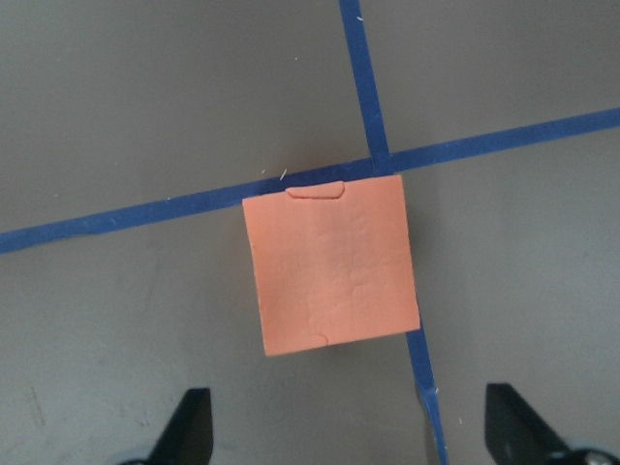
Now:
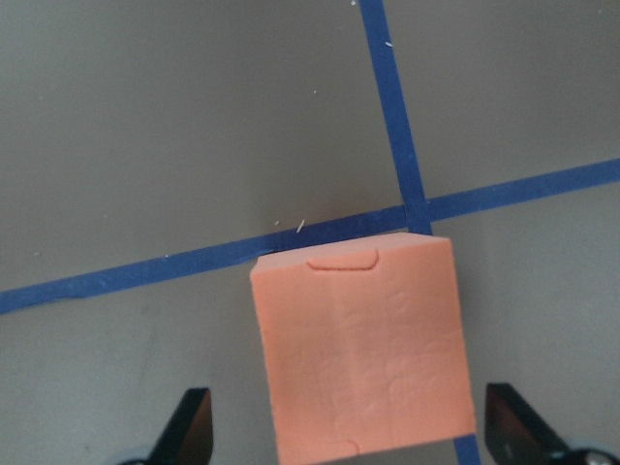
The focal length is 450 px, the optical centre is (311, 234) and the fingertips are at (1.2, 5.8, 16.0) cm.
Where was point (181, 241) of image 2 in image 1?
[181, 186]
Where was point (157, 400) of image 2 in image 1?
[160, 322]
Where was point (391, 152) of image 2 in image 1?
[361, 113]
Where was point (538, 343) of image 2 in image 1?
[482, 276]
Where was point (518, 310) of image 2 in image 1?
[466, 248]
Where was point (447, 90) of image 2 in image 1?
[409, 59]
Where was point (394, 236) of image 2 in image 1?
[360, 180]
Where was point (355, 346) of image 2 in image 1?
[326, 259]
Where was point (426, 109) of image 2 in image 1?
[391, 76]
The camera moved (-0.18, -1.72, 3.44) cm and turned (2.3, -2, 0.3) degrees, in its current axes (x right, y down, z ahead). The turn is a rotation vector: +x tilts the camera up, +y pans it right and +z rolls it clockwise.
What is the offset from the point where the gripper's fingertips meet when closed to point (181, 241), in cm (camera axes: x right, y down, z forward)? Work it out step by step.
Same point in image 1: (181, 186)
Lens distortion: small
With the camera's turn undone = (181, 186) rotated by (-2.3, 2, -0.3) degrees = (198, 205)
Disparity in y = 205 - 241 = -36 px
Pixels from centre = 205 - 234 = -29 px
Depth = (focal length × move down - pixels from centre × move ahead) / disparity = (450 × (-1.72) - (-29) × 3.44) / (-36) = (-774 - (-99.76)) / (-36) = -674.24 / (-36) = 18.7 cm
Right of the camera = (x - centre x) × depth / focal length = (181 - 311) × 18.7 / 450 = -5.4 cm
Down from the camera = (y - centre y) × depth / focal length = (241 - 234) × 18.7 / 450 = 0.3 cm
Offset = (right, down, depth) - fingertips = (-5.4, 0.3, 18.7) - (1.2, 5.8, 16.0) = (-6.6, -5.5, 2.7) cm
Between the fingers? no
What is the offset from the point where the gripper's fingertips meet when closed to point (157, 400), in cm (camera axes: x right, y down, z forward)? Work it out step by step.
Same point in image 1: (160, 322)
Lens distortion: small
With the camera's turn undone = (160, 322) rotated by (-2.3, 2, -0.3) degrees = (177, 341)
Disparity in y = 341 - 400 = -59 px
Pixels from centre = 341 - 234 = 107 px
Depth = (focal length × move down - pixels from centre × move ahead) / disparity = (450 × (-1.72) - 107 × 3.44) / (-59) = (-774 - 368.08) / (-59) = -1142.08 / (-59) = 19.4 cm
Right of the camera = (x - centre x) × depth / focal length = (157 - 311) × 19.4 / 450 = -6.6 cm
Down from the camera = (y - centre y) × depth / focal length = (400 - 234) × 19.4 / 450 = 7.2 cm
Offset = (right, down, depth) - fingertips = (-6.6, 7.2, 19.4) - (1.2, 5.8, 16.0) = (-7.8, 1.4, 3.4) cm
Between the fingers? no
